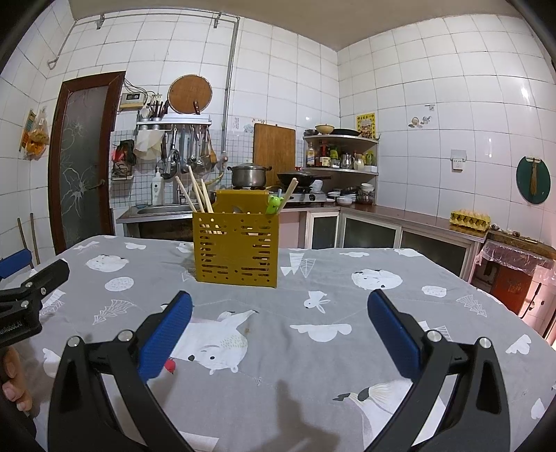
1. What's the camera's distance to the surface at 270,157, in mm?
1864 mm
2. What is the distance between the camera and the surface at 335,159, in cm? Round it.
195 cm
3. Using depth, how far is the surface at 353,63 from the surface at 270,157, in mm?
1617 mm
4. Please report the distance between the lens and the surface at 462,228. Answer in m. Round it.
0.94 m
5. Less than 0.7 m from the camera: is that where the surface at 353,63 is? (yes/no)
no
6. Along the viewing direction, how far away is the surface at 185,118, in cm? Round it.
137 cm
